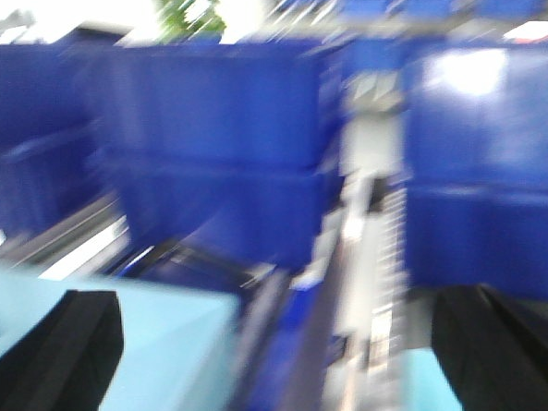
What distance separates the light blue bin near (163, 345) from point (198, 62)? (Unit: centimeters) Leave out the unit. 34.9
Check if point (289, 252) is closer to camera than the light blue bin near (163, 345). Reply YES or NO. NO.
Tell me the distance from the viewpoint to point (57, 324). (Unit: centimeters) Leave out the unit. 10.0
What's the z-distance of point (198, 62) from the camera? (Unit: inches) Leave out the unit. 23.1
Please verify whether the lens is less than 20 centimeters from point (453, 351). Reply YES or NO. YES.
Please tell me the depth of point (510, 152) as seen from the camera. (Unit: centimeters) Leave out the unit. 53.2
